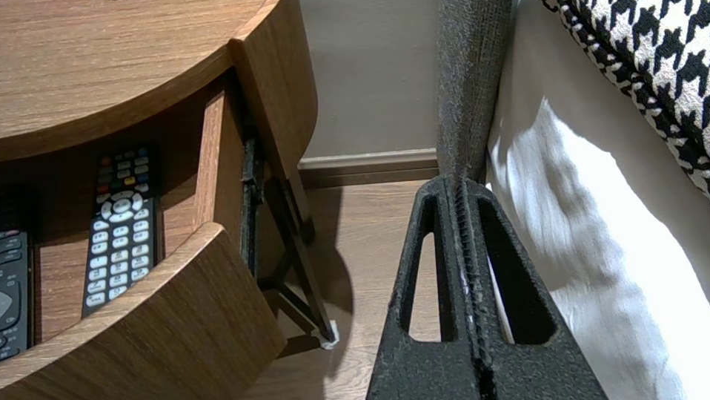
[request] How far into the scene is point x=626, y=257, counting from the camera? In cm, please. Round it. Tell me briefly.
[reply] Estimated at 27 cm.
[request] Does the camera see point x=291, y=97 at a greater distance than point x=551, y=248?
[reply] yes
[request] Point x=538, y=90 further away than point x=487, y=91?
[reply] no
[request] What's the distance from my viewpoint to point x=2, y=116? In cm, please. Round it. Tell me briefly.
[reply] About 33 cm.
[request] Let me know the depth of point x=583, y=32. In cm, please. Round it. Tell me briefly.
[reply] About 29 cm from the camera.
